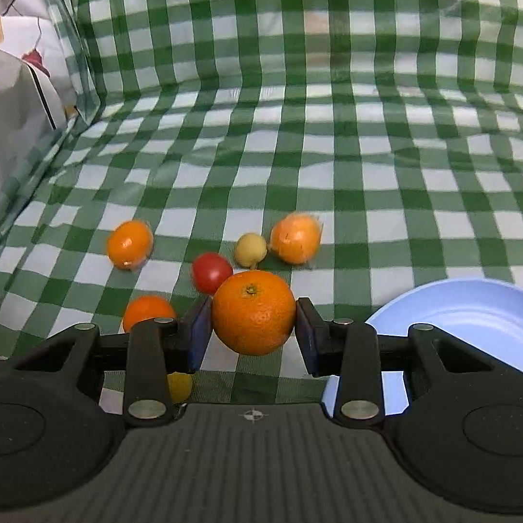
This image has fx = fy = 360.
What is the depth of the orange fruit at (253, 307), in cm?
14.0
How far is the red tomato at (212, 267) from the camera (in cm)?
27.9
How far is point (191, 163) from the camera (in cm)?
37.5
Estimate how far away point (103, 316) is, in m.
0.26
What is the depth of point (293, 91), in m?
0.46
